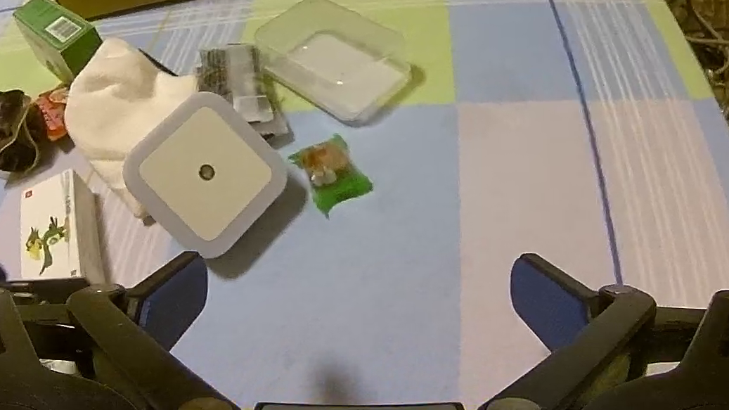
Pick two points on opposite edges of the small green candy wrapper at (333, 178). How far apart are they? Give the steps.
Actual size ~ 3.3 cm
Edges: (314, 144), (346, 200)
Size in the image = sqrt((346 - 314)**2 + (200 - 144)**2) = 64 px
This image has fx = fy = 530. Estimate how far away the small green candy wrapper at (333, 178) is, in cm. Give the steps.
Depth = focal length * actual size / size in the image = 530 * 3.3 / 64 = 27.3 cm
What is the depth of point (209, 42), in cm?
37.4
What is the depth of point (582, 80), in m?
0.298
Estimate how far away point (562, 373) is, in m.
0.065
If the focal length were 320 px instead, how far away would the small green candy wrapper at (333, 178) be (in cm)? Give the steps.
Depth = focal length * actual size / size in the image = 320 * 3.3 / 64 = 16.5 cm
